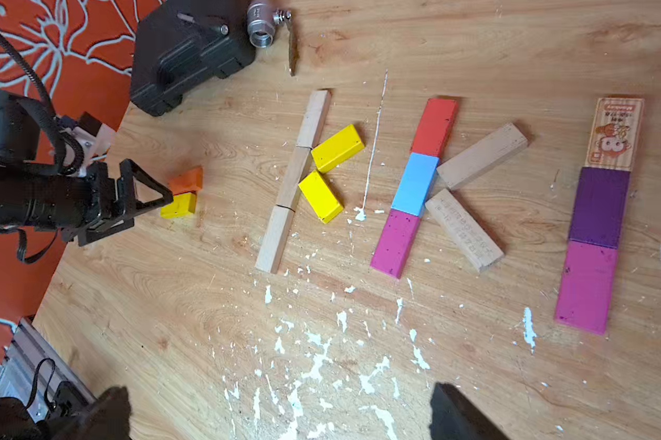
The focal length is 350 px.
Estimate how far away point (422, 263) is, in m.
0.347
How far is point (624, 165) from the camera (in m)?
0.279
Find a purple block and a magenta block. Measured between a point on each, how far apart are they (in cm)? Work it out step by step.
Purple block: pixel (601, 197), depth ~ 28.0 cm
Magenta block: pixel (590, 263), depth ~ 27.0 cm
Gap in the image plane ~ 5.0 cm
Depth gap = 28.0 - 27.0 = 1.0 cm
Total distance = sqrt(gap in the image plane**2 + depth gap**2) = sqrt(5.0**2 + 1.0**2) = 5.1 cm
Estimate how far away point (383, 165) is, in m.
0.400
